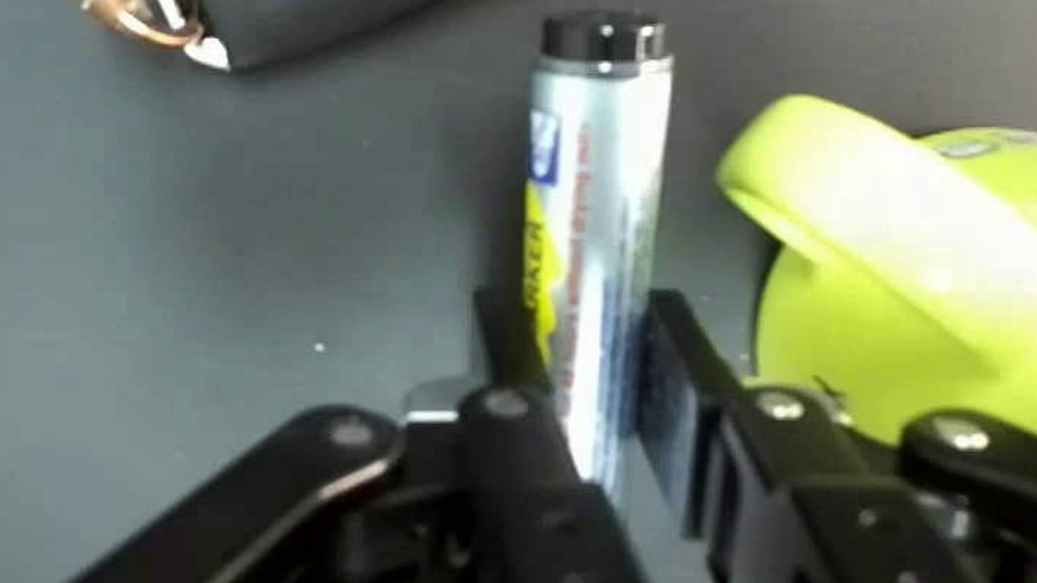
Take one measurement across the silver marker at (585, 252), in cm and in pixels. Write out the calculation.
Actual span: about 1.9 cm
Edge pixels: (525, 248), (653, 258)
Span in pixels = sqrt((653 - 525)^2 + (258 - 248)^2) = 128 px
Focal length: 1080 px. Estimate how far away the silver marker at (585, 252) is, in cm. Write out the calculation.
Distance = focal length * actual span / span in pixels = 1080 * 1.9 / 128 = 16.0 cm
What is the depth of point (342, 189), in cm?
21.7
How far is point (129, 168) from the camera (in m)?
0.215
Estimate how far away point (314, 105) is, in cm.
21.3
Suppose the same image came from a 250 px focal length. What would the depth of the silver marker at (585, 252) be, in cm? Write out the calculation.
Distance = focal length * actual span / span in pixels = 250 * 1.9 / 128 = 3.7 cm
